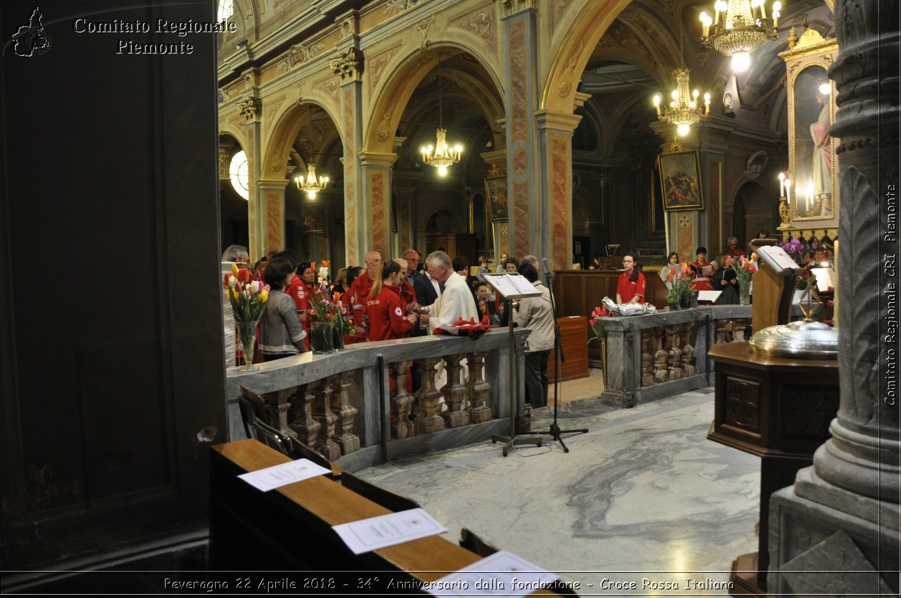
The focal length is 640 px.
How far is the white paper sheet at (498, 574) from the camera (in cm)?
141.8
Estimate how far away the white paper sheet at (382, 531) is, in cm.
170.6
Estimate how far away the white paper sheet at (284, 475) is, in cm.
217.0
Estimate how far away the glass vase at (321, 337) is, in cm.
458.2
